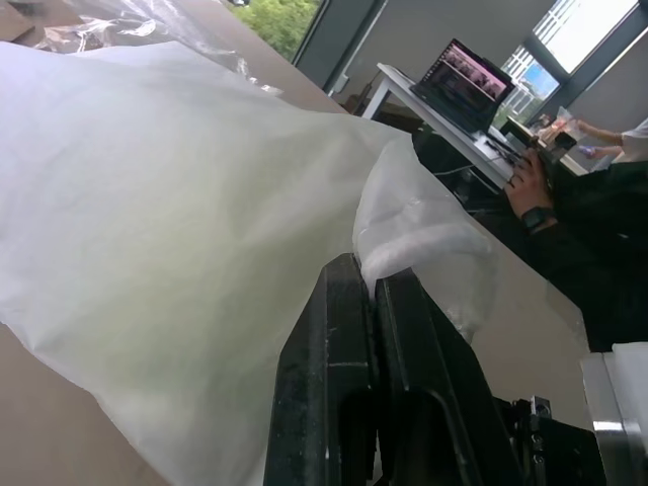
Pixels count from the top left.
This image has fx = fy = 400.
**Question:** Say the depth of the spot at pixel 10,462.
**Answer:** 10.3 centimeters.

**Question:** Say the depth of the spot at pixel 59,140.
**Answer:** 11.6 centimeters.

**Question:** Say the depth of the spot at pixel 334,174.
**Answer:** 11.5 centimeters.

**Question:** Say the depth of the spot at pixel 218,208.
**Answer:** 10.3 centimeters.

**Question:** Say the depth of the spot at pixel 132,223.
**Answer:** 10.5 centimeters.

